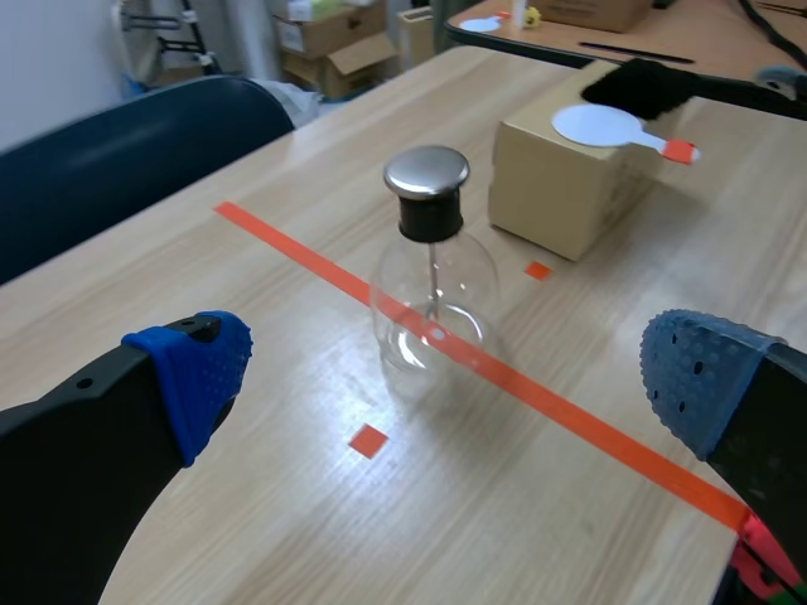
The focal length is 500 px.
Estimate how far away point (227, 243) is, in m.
0.49
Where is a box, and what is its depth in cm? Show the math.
Pixel: (559, 189)
Opposite edges: (527, 106), (609, 225)
Size in pixels = √((609 − 527)² + (225 − 106)²) = 145 px
True size ≈ 13.0 cm
Distance = focal length × true size / size in pixels = 500 × 13.0 / 145 = 44.8 cm
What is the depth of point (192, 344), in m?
0.09
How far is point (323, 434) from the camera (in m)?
0.34
